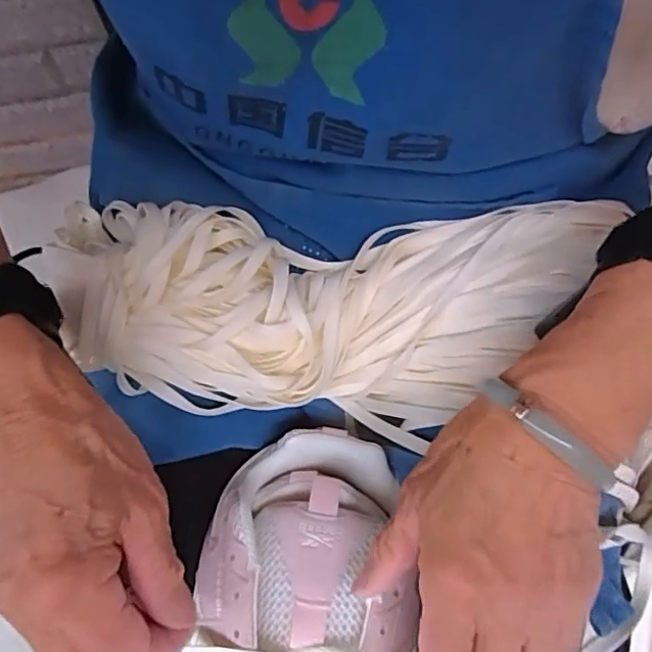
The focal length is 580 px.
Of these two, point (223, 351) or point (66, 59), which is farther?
point (66, 59)

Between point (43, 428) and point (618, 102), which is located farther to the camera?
point (618, 102)

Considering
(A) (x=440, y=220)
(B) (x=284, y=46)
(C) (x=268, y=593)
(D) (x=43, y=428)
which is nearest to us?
(D) (x=43, y=428)

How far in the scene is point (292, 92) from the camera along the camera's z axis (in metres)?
0.275

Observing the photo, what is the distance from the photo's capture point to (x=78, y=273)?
32.5cm

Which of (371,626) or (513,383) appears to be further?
(371,626)

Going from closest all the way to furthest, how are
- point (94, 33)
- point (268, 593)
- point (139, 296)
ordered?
point (268, 593) → point (139, 296) → point (94, 33)

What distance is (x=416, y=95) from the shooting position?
25.8cm

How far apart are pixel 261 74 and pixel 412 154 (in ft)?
0.265

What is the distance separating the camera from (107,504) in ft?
0.726

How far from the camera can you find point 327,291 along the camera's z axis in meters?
0.335

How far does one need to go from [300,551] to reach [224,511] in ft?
0.147

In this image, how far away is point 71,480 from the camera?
0.718 feet

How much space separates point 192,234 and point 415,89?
143 millimetres

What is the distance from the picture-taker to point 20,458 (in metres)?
0.223

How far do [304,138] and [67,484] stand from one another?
0.190 metres

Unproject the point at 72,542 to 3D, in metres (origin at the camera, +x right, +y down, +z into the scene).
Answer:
(-0.092, 0.078, 0.210)

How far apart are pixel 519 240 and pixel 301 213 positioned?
12.6 cm

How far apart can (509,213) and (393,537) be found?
0.196 meters

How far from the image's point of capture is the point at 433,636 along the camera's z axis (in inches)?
9.09

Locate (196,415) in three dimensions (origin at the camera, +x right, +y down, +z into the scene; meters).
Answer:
(-0.076, 0.052, 0.341)

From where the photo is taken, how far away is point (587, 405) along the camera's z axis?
22.4 cm

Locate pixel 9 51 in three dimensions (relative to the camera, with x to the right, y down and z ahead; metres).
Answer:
(-0.358, -0.311, 0.658)
